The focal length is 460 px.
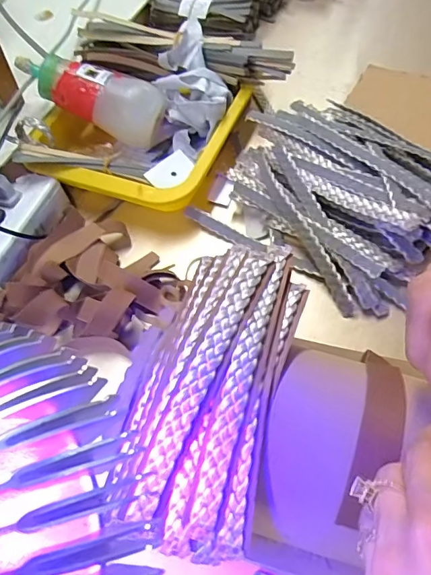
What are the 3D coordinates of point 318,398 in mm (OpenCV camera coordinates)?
(54, 58, 240)

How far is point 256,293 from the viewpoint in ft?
0.85

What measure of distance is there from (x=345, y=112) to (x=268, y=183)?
4.76 inches

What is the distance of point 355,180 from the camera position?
0.40m

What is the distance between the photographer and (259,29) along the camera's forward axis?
62.2cm

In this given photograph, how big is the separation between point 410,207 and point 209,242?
179mm

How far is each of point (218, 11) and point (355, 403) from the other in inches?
21.68

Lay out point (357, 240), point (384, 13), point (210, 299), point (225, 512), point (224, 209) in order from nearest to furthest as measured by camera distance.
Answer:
point (225, 512) < point (210, 299) < point (357, 240) < point (224, 209) < point (384, 13)

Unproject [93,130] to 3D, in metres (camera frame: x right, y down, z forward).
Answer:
(-0.137, -0.177, 0.516)

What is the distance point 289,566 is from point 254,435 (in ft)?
0.39

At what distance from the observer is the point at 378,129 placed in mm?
445

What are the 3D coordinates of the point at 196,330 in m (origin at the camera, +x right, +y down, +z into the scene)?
(-0.010, 0.023, 0.244)

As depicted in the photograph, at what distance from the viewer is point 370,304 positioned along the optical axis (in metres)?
0.38

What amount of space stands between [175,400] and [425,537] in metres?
0.12

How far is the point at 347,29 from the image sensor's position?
0.60m

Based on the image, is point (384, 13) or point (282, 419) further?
point (384, 13)

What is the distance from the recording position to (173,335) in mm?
256

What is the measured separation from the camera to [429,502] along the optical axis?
15.2cm

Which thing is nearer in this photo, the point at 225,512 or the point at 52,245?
the point at 225,512

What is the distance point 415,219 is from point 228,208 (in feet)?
0.59

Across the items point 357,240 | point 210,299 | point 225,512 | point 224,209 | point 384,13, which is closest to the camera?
point 225,512

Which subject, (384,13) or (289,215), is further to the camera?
(384,13)

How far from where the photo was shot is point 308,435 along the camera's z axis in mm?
238
